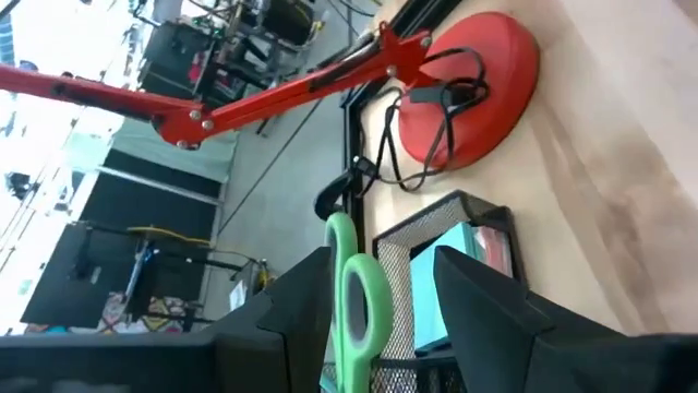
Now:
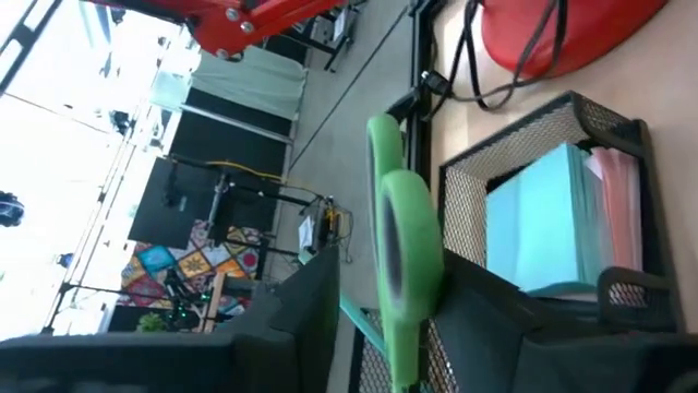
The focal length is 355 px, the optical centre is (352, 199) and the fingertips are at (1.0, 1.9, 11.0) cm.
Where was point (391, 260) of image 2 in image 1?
[350, 317]
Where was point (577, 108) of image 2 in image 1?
[464, 202]
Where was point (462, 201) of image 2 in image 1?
[392, 266]
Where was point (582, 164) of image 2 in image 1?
[473, 237]
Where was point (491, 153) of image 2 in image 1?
[411, 229]
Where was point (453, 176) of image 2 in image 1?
[383, 246]
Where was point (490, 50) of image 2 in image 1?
[405, 146]
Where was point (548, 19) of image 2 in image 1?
[442, 133]
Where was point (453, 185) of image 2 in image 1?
[384, 253]
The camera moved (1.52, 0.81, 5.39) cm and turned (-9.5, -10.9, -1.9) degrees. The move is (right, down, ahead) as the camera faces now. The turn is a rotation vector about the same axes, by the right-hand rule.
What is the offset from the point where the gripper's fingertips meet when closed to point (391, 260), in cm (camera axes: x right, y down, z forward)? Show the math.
Match in image 1: (350, 317)
Lens distortion: small
With the camera's turn undone = (350, 317) rotated by (9.5, 10.9, 1.9) degrees = (414, 257)
Parallax in x = 414 - 391 = 23 px
Pixels from centre = 414 - 352 = 62 px
Depth = (focal length × move right - pixels from centre × move ahead) / parallax = (355 × 1.52 - 62 × 5.39) / 23 = (539.6 - 334.18) / 23 = 205.42 / 23 = 8.9 cm
Right of the camera = (x - centre x) × depth / focal length = (391 - 352) × 8.9 / 355 = 1.0 cm
Down from the camera = (y - centre y) × depth / focal length = (260 - 199) × 8.9 / 355 = 1.5 cm
From the fingertips = (right, down, depth) - fingertips = (1.0, 1.5, 8.9) - (1.0, 1.9, 11.0) = (0.0, -0.4, -2.1) cm
Between the fingers? maybe
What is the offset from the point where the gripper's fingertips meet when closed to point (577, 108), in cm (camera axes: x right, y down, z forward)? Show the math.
Match in image 1: (464, 202)
Lens distortion: small
With the camera's turn undone = (464, 202) rotated by (9.5, 10.9, 1.9) degrees = (547, 146)
Parallax in y = 146 - 108 = 38 px
Pixels from centre = 146 - 199 = -53 px
Depth = (focal length × move down - pixels from centre × move ahead) / parallax = (355 × 0.81 - (-53) × 5.39) / 38 = (287.55 - (-285.67)) / 38 = 573.22 / 38 = 15.1 cm
Right of the camera = (x - centre x) × depth / focal length = (577 - 352) × 15.1 / 355 = 9.6 cm
Down from the camera = (y - centre y) × depth / focal length = (108 - 199) × 15.1 / 355 = -3.9 cm
From the fingertips = (right, down, depth) - fingertips = (9.6, -3.9, 15.1) - (1.0, 1.9, 11.0) = (8.6, -5.8, 4.1) cm
Between the fingers? no
